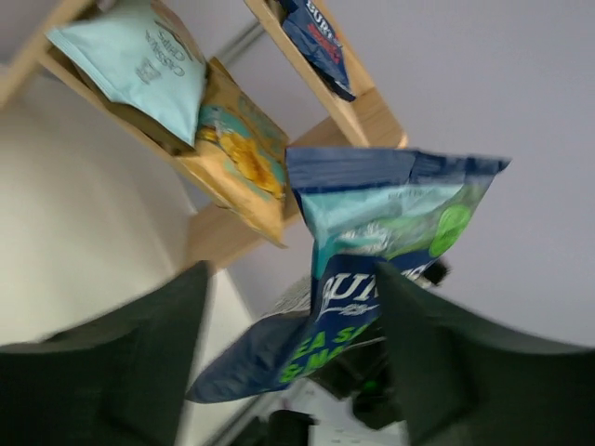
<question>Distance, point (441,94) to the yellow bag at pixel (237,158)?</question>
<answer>42.9 centimeters</answer>
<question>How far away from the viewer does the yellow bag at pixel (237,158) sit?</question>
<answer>51.4 centimeters</answer>
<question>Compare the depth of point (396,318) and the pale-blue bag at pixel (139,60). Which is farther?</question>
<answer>the pale-blue bag at pixel (139,60)</answer>
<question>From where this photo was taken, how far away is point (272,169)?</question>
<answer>58.5 centimeters</answer>
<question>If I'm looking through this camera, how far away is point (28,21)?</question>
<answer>57.9 centimeters</answer>
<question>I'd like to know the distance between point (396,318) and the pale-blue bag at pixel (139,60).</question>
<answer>43.4 centimeters</answer>
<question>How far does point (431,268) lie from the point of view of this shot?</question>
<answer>32.4 centimeters</answer>
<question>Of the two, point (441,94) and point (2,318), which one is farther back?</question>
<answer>point (441,94)</answer>
